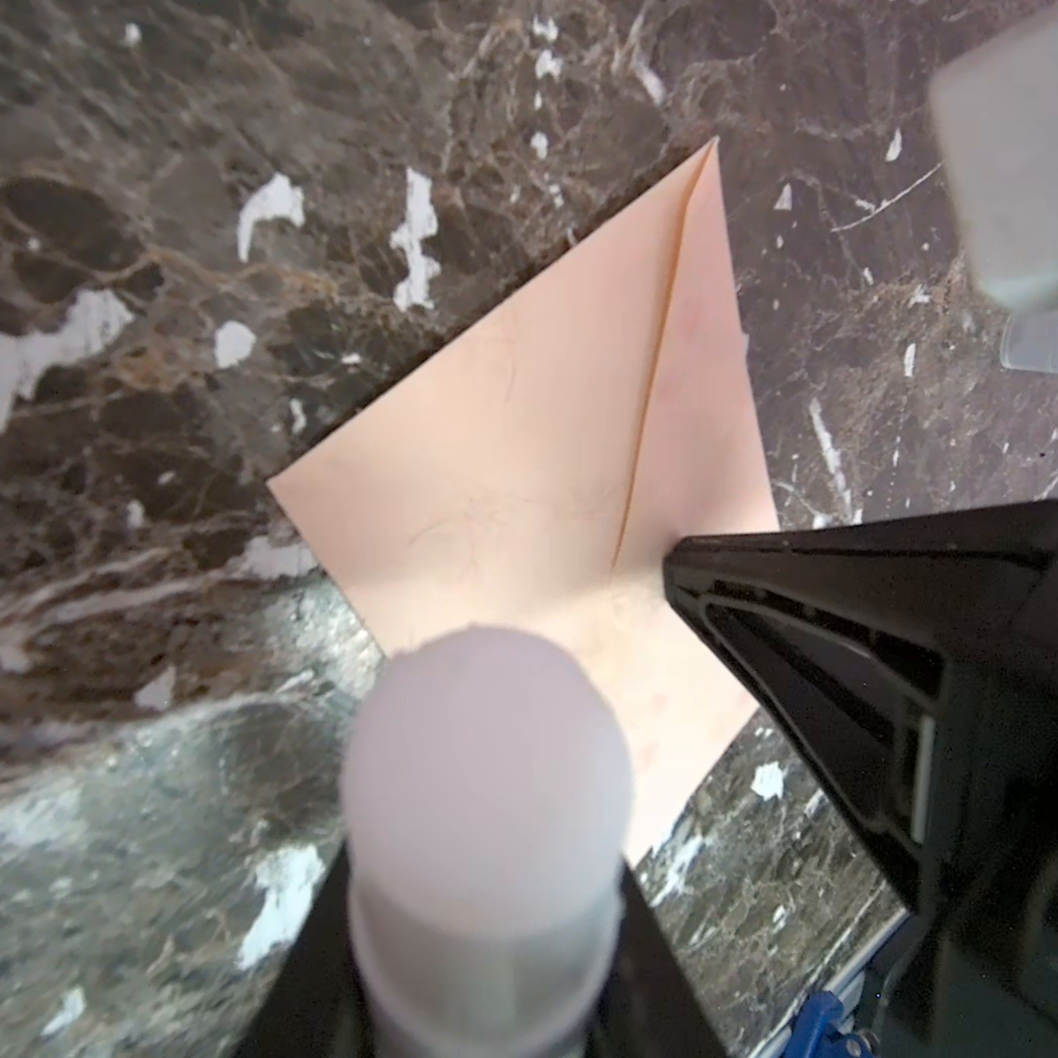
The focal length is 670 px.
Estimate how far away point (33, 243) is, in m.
0.082
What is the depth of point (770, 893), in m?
0.267
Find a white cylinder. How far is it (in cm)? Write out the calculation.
Location: (516, 727)
Edge pixels: (348, 845), (621, 845)
Size in pixels = 621 - 348 = 273 px
True size ~ 2.1 cm
Distance from the camera = focal length * true size / size in pixels = 670 * 2.1 / 273 = 5.2 cm
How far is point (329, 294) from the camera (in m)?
0.105
